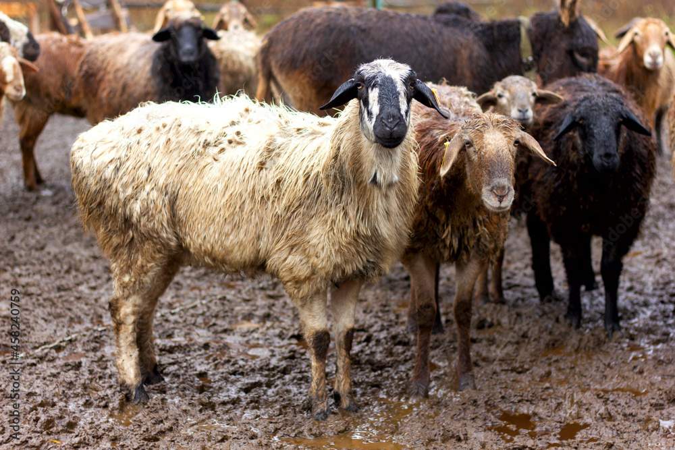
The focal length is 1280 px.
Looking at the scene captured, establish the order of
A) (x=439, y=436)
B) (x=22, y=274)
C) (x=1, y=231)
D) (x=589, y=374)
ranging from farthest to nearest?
(x=1, y=231) > (x=22, y=274) > (x=589, y=374) > (x=439, y=436)

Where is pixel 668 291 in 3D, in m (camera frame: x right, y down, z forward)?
(3.33, 0.67, 12.88)

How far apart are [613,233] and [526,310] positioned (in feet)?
5.12

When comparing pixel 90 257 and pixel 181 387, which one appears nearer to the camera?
pixel 181 387

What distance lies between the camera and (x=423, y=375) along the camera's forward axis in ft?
31.0

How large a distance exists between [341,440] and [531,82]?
5.01 m

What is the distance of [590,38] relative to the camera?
53.8 ft

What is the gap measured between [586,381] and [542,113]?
349 centimetres

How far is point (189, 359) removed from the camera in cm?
1051

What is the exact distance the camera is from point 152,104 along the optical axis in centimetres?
987

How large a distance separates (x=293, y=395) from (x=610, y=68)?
12.0 meters

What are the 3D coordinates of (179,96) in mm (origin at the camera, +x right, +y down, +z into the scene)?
(-1931, -1579, 15680)

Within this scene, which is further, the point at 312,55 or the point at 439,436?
the point at 312,55

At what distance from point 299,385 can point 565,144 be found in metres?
3.30

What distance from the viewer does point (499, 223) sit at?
9.53 metres

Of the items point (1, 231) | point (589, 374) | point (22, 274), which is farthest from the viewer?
point (1, 231)

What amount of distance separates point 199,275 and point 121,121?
4.79 meters

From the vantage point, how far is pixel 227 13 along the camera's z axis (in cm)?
2298

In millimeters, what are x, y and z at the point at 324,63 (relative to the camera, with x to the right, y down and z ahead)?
(-157, -1928, 15297)

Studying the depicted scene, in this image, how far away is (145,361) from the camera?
963 cm

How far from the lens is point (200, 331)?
11.5 meters

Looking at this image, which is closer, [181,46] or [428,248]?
[428,248]

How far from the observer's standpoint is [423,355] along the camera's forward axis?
9.54 metres
